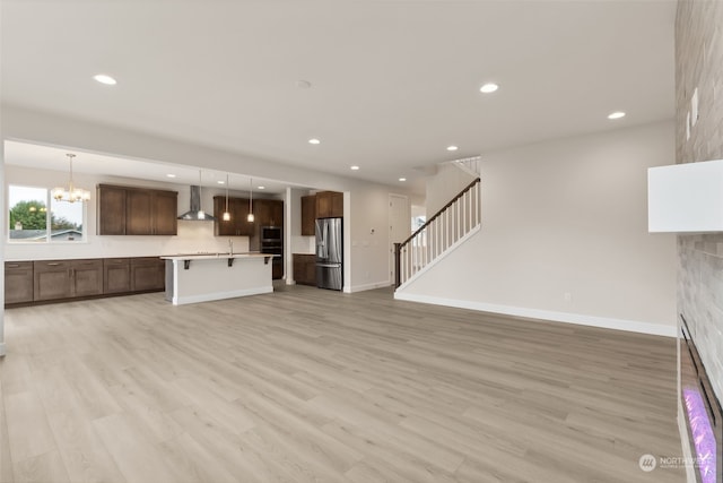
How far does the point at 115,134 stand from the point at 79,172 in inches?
152

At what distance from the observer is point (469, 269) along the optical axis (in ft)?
18.6

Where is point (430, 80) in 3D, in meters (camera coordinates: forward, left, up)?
(2.95, -0.65, 1.50)

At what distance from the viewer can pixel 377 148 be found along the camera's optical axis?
17.1 ft

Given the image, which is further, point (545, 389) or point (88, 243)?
point (88, 243)

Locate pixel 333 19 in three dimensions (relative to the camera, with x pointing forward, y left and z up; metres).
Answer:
(2.13, 0.19, 1.50)

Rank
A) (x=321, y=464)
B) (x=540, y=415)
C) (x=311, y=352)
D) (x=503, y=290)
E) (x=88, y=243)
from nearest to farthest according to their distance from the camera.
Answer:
1. (x=321, y=464)
2. (x=540, y=415)
3. (x=311, y=352)
4. (x=503, y=290)
5. (x=88, y=243)

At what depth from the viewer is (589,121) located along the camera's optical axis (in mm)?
3982

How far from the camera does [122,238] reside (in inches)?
294

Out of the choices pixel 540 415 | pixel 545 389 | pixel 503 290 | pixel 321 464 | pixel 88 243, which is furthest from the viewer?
pixel 88 243

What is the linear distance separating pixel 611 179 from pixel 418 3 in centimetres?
399

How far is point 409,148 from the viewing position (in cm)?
521

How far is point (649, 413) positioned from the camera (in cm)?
221

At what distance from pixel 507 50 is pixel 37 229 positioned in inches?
348

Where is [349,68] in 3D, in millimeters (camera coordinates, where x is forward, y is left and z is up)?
(2729, 103, 1502)

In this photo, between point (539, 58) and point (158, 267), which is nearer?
point (539, 58)

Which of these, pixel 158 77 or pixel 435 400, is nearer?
pixel 435 400

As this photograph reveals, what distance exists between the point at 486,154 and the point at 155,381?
18.1 feet

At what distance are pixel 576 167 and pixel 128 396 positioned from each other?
593 centimetres

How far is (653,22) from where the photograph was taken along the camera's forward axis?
2.16 metres

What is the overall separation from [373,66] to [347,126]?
147 cm

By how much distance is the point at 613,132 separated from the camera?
171 inches

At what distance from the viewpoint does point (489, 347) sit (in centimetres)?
360
